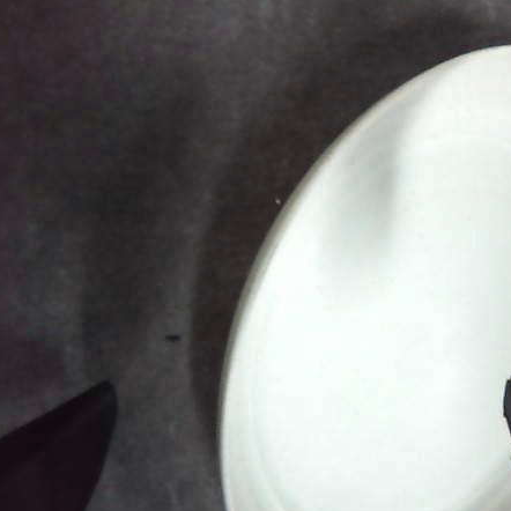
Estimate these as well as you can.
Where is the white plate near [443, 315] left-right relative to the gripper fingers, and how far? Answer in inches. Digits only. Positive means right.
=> 1.8
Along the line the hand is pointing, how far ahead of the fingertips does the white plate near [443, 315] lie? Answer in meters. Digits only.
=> 0.065
